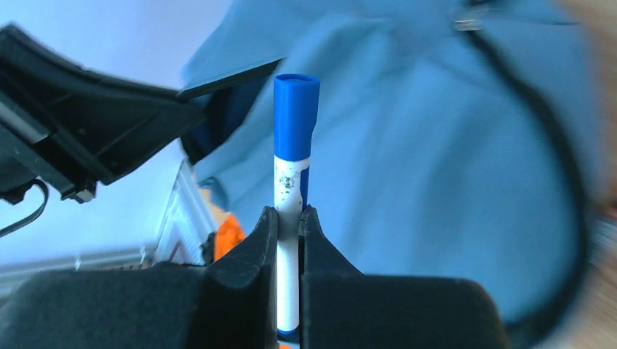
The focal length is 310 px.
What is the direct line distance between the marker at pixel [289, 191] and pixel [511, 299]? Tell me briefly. The segment joining the marker at pixel [289, 191] and pixel [511, 299] has a length of 146 mm.
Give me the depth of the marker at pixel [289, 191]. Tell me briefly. From where the picture was taken, the marker at pixel [289, 191] is about 128 mm away.
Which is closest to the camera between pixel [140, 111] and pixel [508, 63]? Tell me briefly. Comparing pixel [140, 111] with pixel [508, 63], the nearer to the camera is pixel [508, 63].
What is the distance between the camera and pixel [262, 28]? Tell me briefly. Pixel [262, 28] is at a depth of 217 mm.
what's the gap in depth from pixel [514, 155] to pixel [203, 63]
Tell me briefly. Relative to the camera, pixel [203, 63] is deeper than pixel [514, 155] by 56 mm.
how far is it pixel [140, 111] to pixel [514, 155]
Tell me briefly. Measured in 3D, the distance from pixel [140, 111] to pixel [514, 155] is 238 mm.
